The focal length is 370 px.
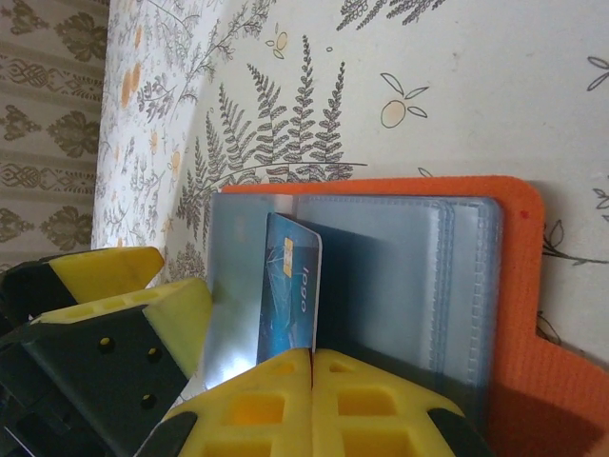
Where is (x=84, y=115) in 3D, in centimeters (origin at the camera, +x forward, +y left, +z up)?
(55.1, 33.4, 16.8)

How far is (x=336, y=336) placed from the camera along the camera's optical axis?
104 millimetres

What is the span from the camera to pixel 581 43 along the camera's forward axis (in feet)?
0.23

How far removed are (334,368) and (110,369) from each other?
90 mm

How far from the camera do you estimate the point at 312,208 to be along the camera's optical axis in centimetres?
11.5

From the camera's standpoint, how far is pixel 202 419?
0.06 m

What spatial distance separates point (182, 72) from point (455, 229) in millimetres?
230

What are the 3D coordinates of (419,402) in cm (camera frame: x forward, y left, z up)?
(6.5, -2.0, -3.1)

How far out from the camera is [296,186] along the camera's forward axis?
0.428 feet

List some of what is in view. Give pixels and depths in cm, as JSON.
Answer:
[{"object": "open card holder", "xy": [521, 275], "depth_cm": 7.0}, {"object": "blue card", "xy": [290, 286], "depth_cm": 11.2}]

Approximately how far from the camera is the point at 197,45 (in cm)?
22.7

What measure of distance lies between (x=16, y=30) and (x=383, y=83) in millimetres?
606

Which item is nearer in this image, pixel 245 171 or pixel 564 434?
pixel 564 434

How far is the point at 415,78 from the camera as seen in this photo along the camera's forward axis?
0.325 ft

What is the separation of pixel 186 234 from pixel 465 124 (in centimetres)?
17.8

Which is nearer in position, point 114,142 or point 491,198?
point 491,198

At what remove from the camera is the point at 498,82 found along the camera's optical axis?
3.20 inches

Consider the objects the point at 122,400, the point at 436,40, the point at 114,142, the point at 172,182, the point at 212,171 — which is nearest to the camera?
the point at 436,40
